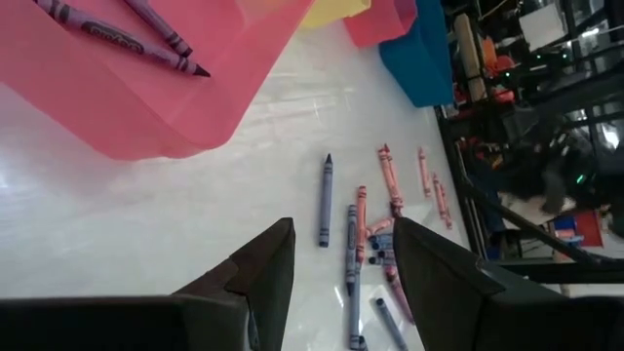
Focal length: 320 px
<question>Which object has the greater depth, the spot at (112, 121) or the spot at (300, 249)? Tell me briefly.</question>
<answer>Looks like the spot at (300, 249).</answer>
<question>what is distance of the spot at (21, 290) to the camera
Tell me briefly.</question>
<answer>Roughly 0.122 m.</answer>
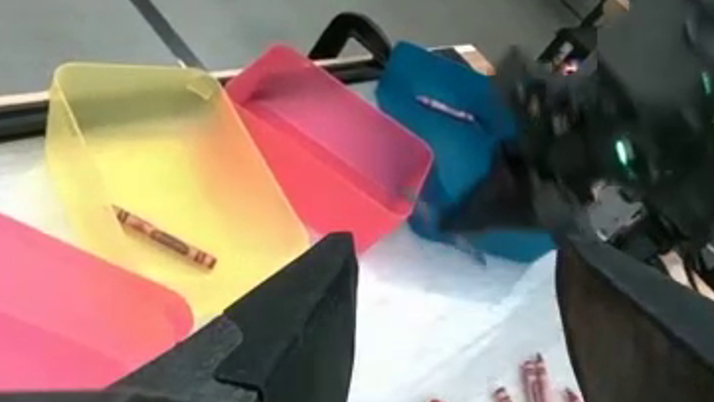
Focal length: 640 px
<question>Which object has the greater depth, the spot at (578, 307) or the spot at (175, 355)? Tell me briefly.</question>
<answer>Looks like the spot at (578, 307).</answer>
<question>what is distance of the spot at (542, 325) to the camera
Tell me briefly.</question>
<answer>Roughly 0.683 m.</answer>
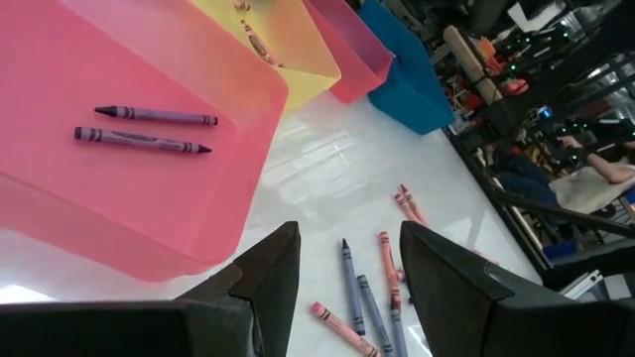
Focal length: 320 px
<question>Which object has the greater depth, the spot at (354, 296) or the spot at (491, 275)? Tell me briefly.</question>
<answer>Looks like the spot at (354, 296).</answer>
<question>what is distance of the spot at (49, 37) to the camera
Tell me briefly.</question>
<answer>Roughly 0.226 m.</answer>
